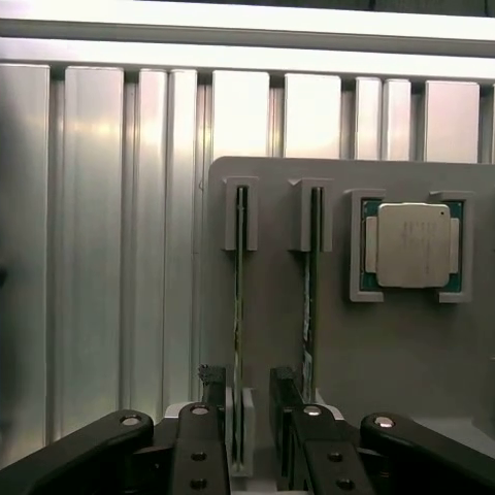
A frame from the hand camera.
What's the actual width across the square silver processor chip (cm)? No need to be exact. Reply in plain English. In reality, the square silver processor chip is 4 centimetres wide.
